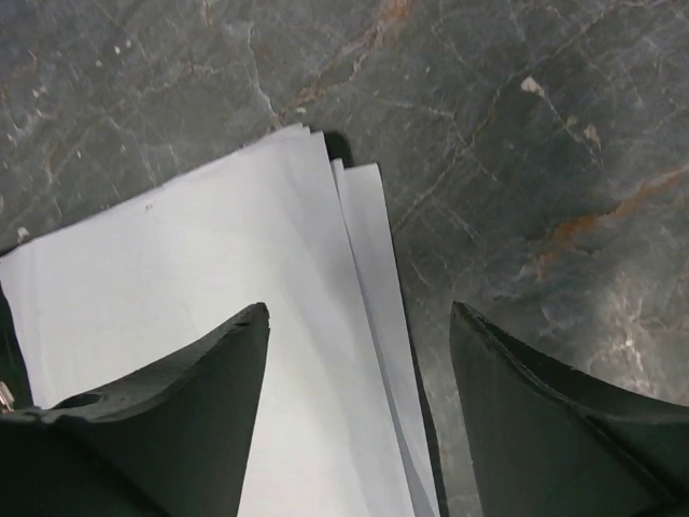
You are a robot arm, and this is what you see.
Camera-wise, pixel [434, 105] or pixel [166, 416], which is closer? Tell me briefly.
Pixel [166, 416] is nearer the lens.
Camera-wise, pixel [660, 245] or pixel [481, 421], which is closer? Tell me briefly.
Pixel [481, 421] is nearer the lens.
Camera-wise, pixel [332, 196] or pixel [152, 369], which is closer? Tell me briefly.
Pixel [152, 369] is nearer the lens.
Report the depth value at pixel [87, 98]. Tell me briefly.
It's roughly 0.230 metres from the lens.
Can you estimate how far pixel [660, 245] is from pixel [166, 416]? Tell me briefly.
Roughly 0.145 metres in a straight line.
Distance from pixel [152, 369] to pixel [87, 98]? Tell me briefly.
Close to 0.190 metres.
